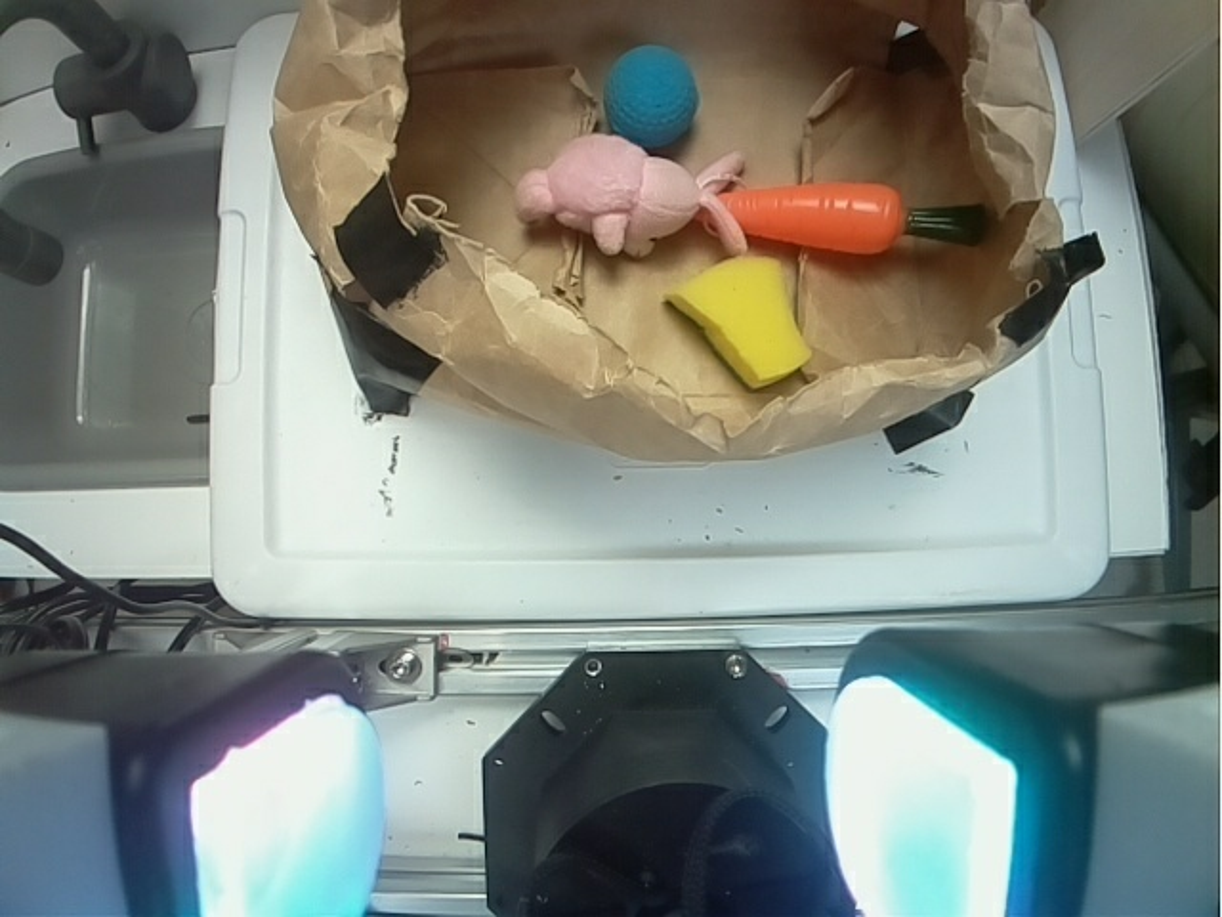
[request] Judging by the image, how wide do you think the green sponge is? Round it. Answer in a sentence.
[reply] A gripper closing on the green sponge needs an opening of about 6 cm.
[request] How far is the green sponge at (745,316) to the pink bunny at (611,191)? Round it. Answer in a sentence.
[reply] The 3D distance between the green sponge and the pink bunny comes to 7 cm.
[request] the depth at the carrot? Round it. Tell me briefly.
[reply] The camera is separated from the carrot by 26 cm.
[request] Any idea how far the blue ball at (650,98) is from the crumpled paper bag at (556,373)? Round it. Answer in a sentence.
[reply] Going straight from the blue ball to the crumpled paper bag covers 17 cm.
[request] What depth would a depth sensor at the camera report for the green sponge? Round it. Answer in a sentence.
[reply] The green sponge appears at a camera distance of 26 cm.
